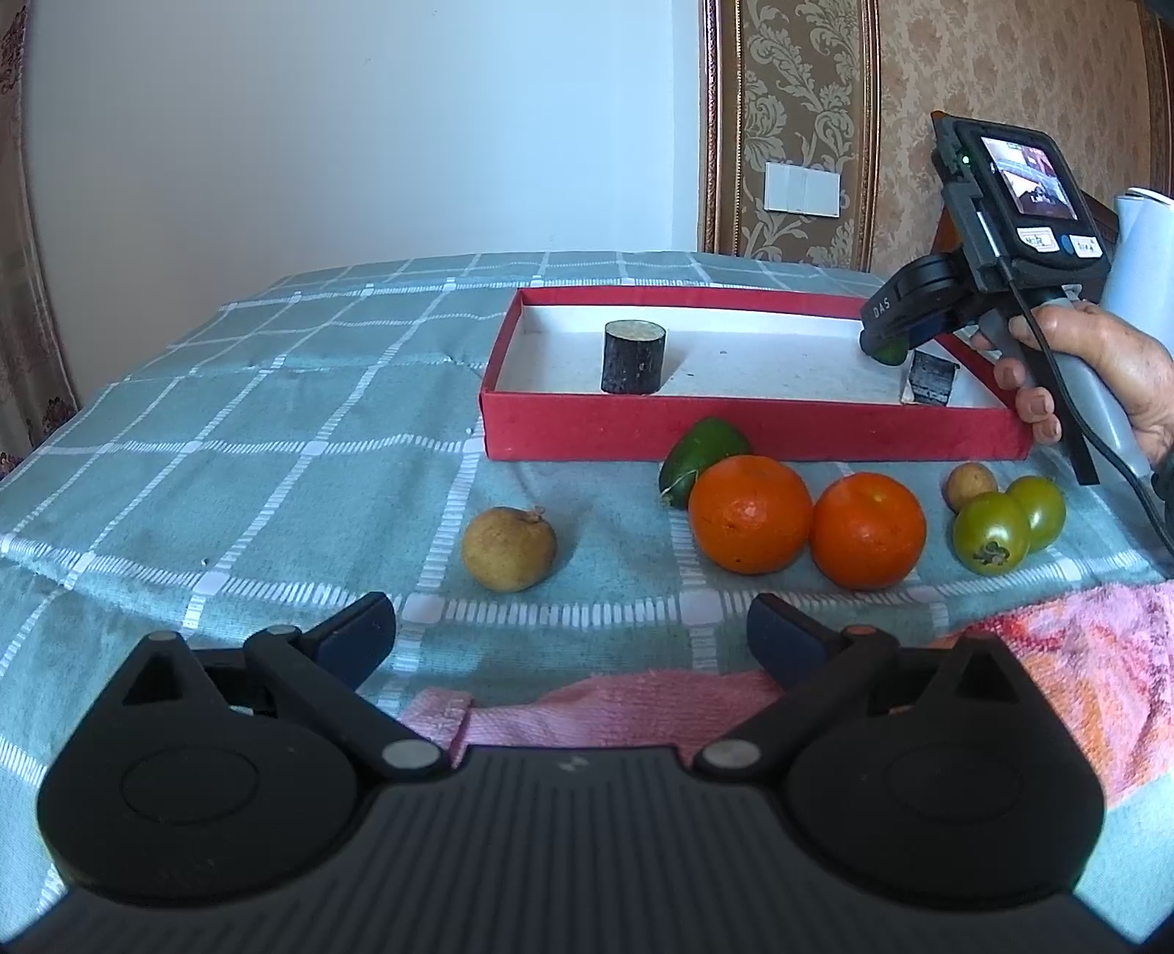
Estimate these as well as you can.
- The small tan fruit at pixel (507,548) width? (in cm)
= 3.1
- Does the red box or the small tan fruit at pixel (507,548) sit farther from the camera?
= red box
